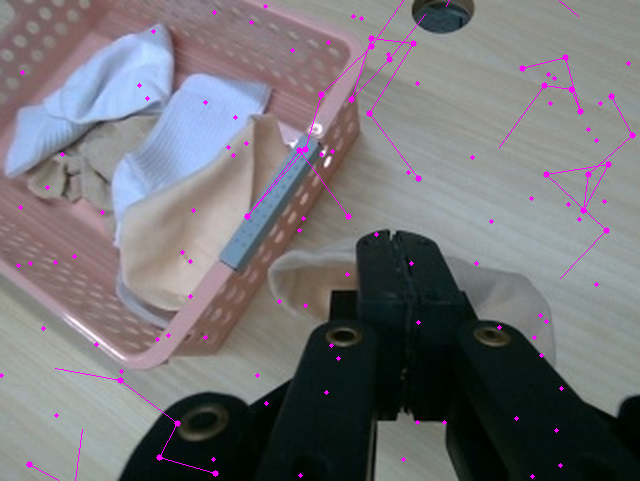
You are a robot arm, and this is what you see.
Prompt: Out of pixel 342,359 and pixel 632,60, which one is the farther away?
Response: pixel 632,60

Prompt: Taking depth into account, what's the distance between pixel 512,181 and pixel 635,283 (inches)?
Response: ~3.9 inches

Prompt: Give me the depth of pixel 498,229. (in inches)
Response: ~11.0 inches

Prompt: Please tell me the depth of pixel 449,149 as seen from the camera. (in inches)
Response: ~11.9 inches

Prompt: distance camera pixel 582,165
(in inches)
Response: ~11.0 inches

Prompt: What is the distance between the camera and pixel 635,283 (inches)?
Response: ~9.9 inches

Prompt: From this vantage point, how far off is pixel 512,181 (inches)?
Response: ~11.3 inches

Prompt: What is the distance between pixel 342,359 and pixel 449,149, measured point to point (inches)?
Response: ~10.5 inches

